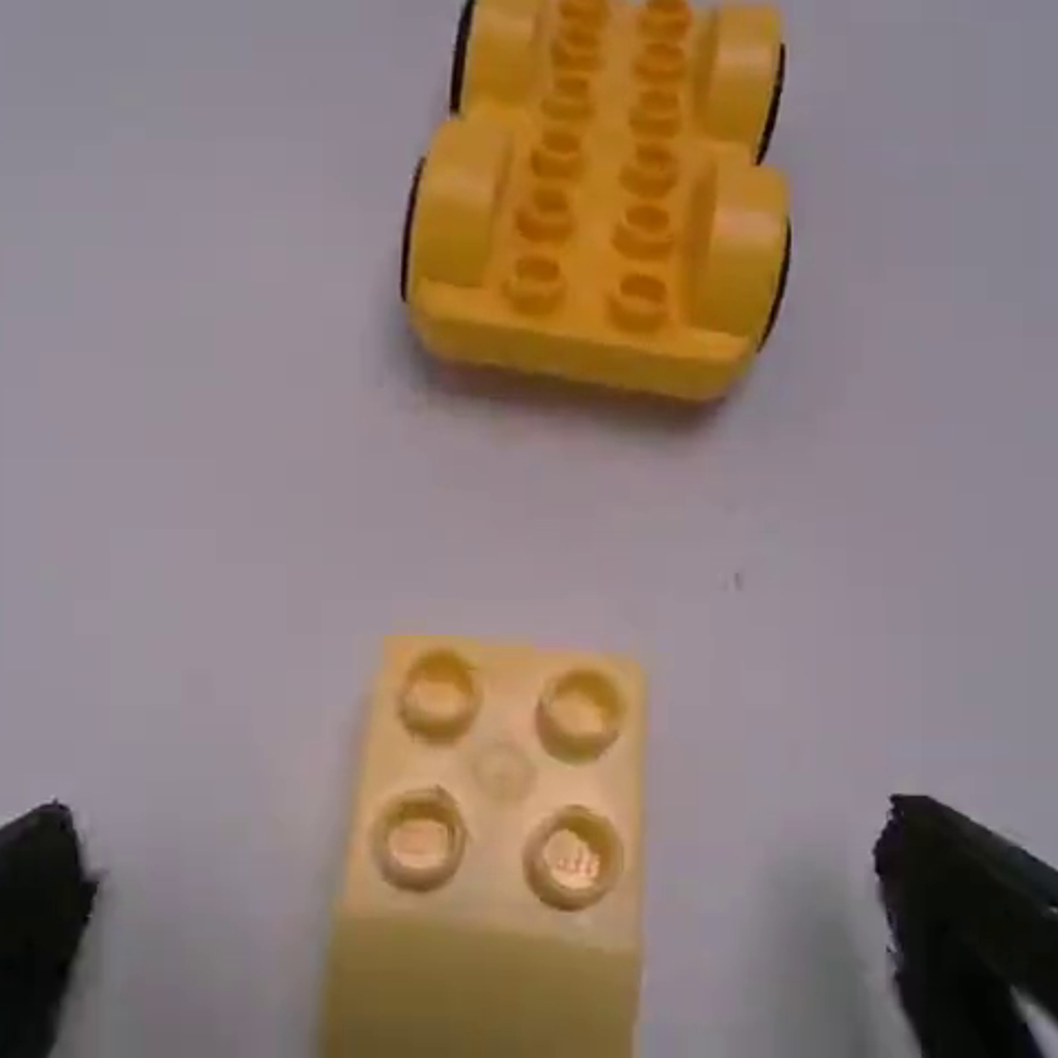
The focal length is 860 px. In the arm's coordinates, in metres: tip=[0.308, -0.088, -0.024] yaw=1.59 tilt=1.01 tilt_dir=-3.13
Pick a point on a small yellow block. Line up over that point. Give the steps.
Small yellow block: at (497, 873)
Going straight down, the gripper lands at: (486, 849)
Error right in the picture ≈ 0.001 m
Error up in the picture ≈ -0.004 m
Picture right, in the arm's axes = (cos(yaw), sin(yaw)) = (cos(1.59), sin(1.59)) = (-0.019, 1.000)
Picture up, in the arm's axes = (-sin(yaw), cos(yaw)) = (-1.000, -0.019)
Move = error right × picture right + error up × picture up = 0.001 × (-0.019, 1.000) + (-0.004) × (-1.000, -0.019) = (0.004, 0.001) m
Goal = tip + move = (0.308, -0.088) + (0.004, 0.001) = (0.312, -0.087) m
Distance to move = √(0.004² + 0.001²) = 0.004 m
Lined up before moving (within 0.02 m)? 0.004 < 0.02, so yes
